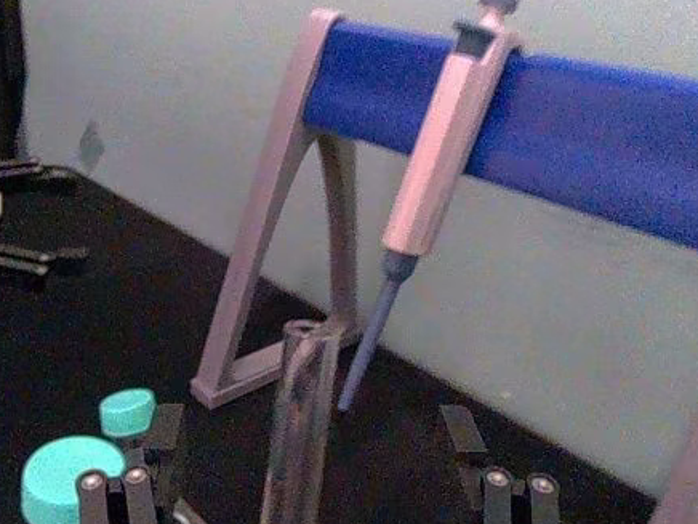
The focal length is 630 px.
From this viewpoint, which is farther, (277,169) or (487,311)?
(487,311)

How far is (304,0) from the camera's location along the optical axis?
533 millimetres

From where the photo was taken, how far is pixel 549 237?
0.450m

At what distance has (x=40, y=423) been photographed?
39.7 cm

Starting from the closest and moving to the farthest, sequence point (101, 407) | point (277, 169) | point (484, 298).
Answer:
point (101, 407)
point (277, 169)
point (484, 298)

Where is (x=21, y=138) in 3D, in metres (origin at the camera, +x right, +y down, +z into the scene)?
(-0.520, -0.195, 0.942)

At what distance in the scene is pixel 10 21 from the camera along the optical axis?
853mm

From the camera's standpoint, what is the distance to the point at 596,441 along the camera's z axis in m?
0.461

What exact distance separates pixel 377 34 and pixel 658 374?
278mm

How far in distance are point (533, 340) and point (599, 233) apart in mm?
93

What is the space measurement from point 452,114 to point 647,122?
84 millimetres

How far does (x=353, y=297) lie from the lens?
1.742 feet

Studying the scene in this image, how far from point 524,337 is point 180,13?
0.469 m

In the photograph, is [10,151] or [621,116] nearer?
[621,116]

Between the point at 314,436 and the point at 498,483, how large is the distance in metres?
0.081

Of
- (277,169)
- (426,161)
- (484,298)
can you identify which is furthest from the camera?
(484,298)

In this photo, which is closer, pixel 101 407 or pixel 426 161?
pixel 101 407

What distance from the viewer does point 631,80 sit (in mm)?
290

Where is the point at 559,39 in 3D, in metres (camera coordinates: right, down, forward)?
(0.134, -0.143, 0.410)

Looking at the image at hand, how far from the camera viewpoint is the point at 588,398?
1.506 ft

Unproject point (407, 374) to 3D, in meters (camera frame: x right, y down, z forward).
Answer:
(0.046, 0.090, 0.524)

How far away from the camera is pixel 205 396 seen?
1.446 feet

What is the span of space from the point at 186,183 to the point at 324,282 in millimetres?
218
